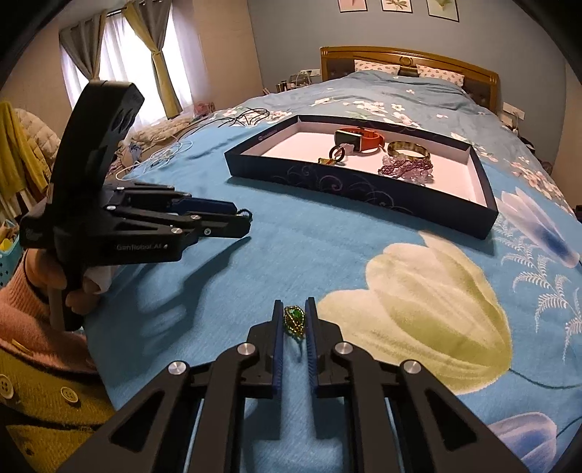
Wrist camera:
Question: Find the distance between the surface at <394, 166> and the camera. Answer in millimeters. A rough figure will do.
Answer: roughly 225 mm

Question: Guess how far the surface at <127, 270> is from the lens. Answer in millimeters. A rough figure will do.
Answer: roughly 178 mm

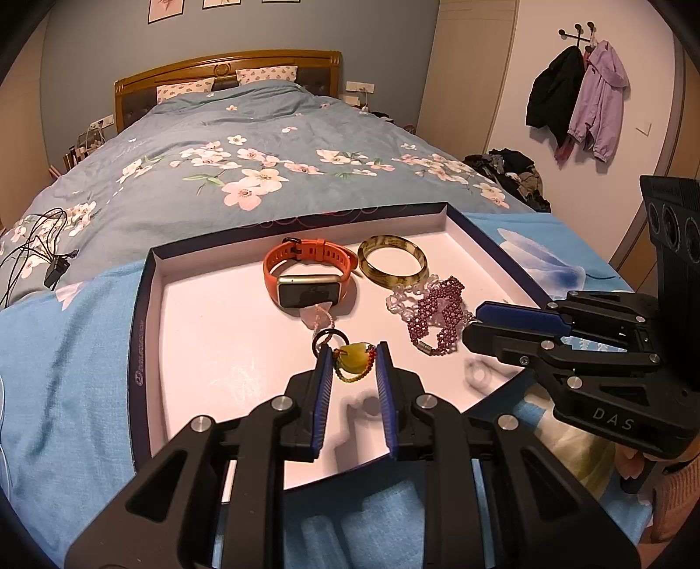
Question: Find the distance between the surface at <419, 130> and the camera. Answer in millimeters. A rough figure will do.
Answer: roughly 2283 mm

Question: Guess how far the surface at <334, 315> is from the lens. Answer in millimeters. A rough figure will do.
Answer: roughly 188 mm

